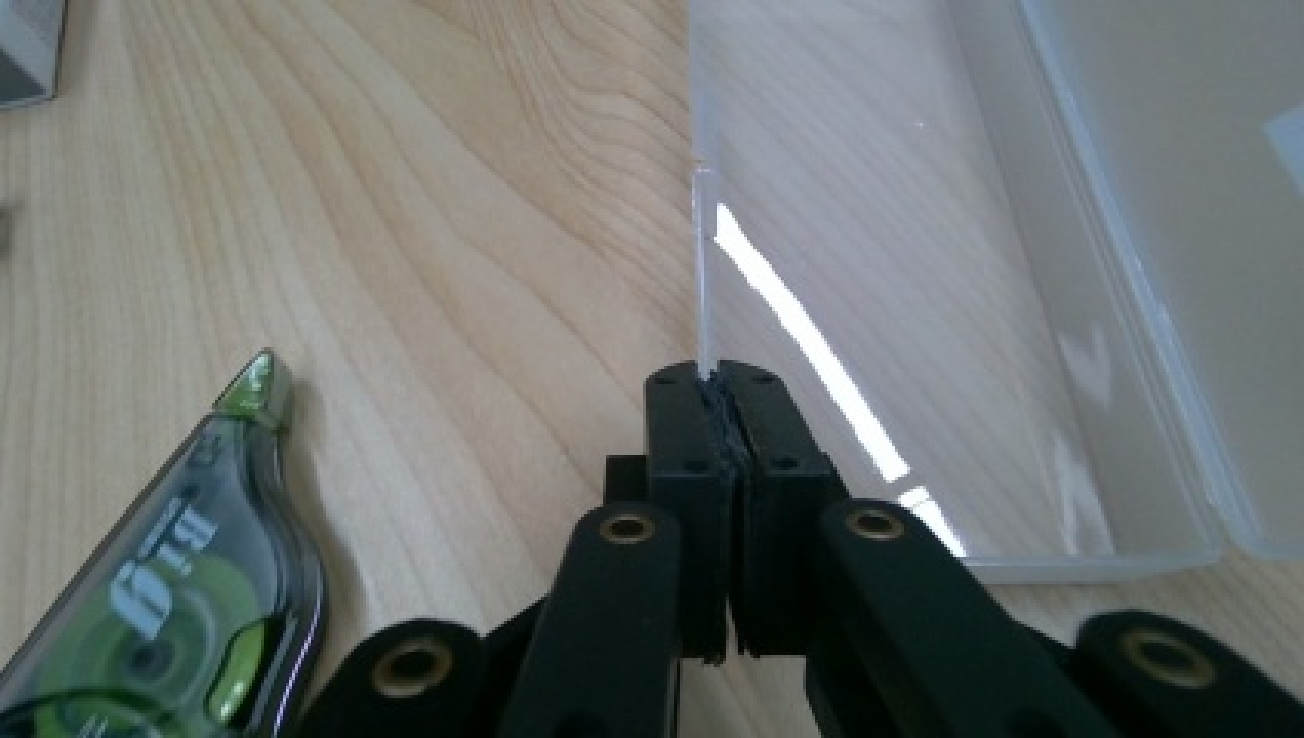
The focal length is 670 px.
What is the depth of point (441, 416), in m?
0.13
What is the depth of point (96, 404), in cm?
13.1
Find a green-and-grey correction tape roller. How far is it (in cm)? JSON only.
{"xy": [170, 650], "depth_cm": 9.5}
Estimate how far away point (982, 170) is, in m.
0.14
